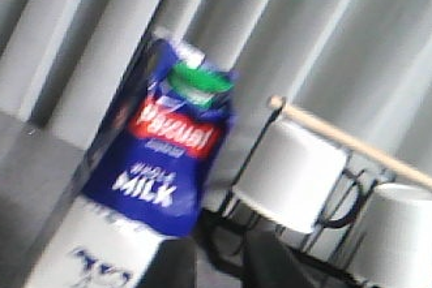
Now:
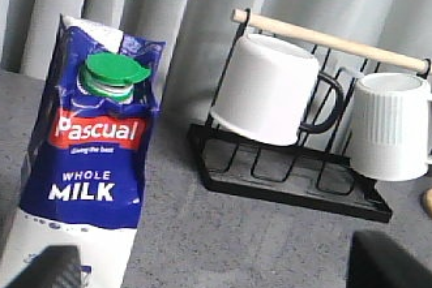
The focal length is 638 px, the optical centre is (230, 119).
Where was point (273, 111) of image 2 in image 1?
[295, 195]
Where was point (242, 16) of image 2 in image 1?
[276, 103]
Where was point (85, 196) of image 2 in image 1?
[146, 194]
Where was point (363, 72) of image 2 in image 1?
[382, 178]
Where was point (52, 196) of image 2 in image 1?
[116, 186]
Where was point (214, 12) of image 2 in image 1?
[242, 105]
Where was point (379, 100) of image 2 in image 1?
[395, 207]
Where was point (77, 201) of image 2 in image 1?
[136, 198]
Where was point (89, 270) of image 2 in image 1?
[128, 279]
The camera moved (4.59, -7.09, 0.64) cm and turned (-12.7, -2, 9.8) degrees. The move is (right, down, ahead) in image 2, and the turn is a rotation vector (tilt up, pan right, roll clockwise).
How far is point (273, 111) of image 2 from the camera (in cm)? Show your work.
Match in image 1: (295, 195)
Lens distortion: small
With the camera's turn undone = (295, 195) rotated by (12.7, 2, -9.8) degrees = (318, 40)
Disparity in y = 40 − 111 = -71 px
Pixels from centre = 40 − 119 = -79 px
Depth = (focal length × move down − pixels from centre × move ahead) / disparity = (638 × (-7.09) − (-79) × 0.64) / (-71) = (-4523.42 − (-50.56)) / (-71) = -4472.86 / (-71) = 63.0 cm
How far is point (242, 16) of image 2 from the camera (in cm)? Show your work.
Match in image 1: (276, 103)
Lens distortion: small
With the camera's turn undone = (276, 103) rotated by (12.7, 2, -9.8) degrees = (284, -51)
Disparity in y = -51 − 16 = -67 px
Pixels from centre = -51 − 119 = -170 px
Depth = (focal length × move down − pixels from centre × move ahead) / disparity = (638 × (-7.09) − (-170) × 0.64) / (-67) = (-4523.42 − (-108.8)) / (-67) = -4414.62 / (-67) = 65.9 cm
